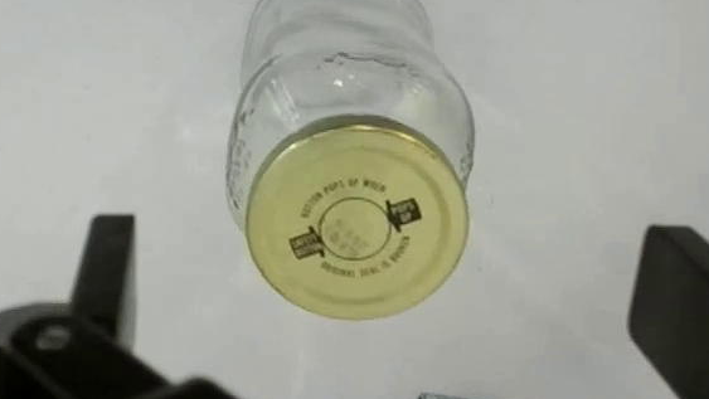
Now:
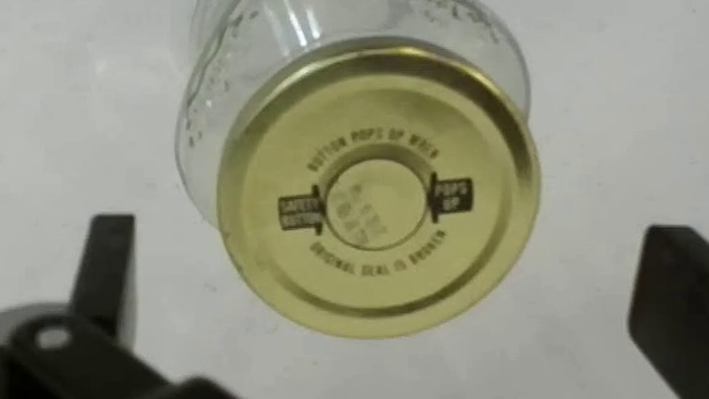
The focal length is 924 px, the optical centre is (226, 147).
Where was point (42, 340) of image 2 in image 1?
on the gripper
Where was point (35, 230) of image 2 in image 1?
[172, 266]
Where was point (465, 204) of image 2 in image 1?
[416, 215]
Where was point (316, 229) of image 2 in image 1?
[320, 254]
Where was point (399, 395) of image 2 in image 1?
[499, 334]
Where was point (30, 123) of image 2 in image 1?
[147, 186]
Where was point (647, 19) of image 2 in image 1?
out of view
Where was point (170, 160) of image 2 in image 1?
hidden
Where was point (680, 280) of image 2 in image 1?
on the gripper
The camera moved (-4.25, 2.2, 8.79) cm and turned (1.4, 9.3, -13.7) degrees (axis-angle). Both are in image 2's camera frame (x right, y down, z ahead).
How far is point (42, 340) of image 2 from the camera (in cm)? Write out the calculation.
In image 1: it moves with the camera, so can't triangulate
Depth ≈ 11.2 cm
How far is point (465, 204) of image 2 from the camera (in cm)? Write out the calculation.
In image 1: (416, 215)
Lens distortion: small
With the camera's turn undone = (416, 215) rotated by (-1.4, -9.3, 13.7) degrees = (241, 261)
Disparity in x = 241 - 465 = -224 px
Pixels from centre = 241 - 226 = 15 px
Depth = (focal length * move right - pixels from centre * move ahead) / disparity = (924 * (-4.25) - 15 * 8.79) / (-224) = (-3927 - 131.85) / (-224) = -4058.85 / (-224) = 18.1 cm
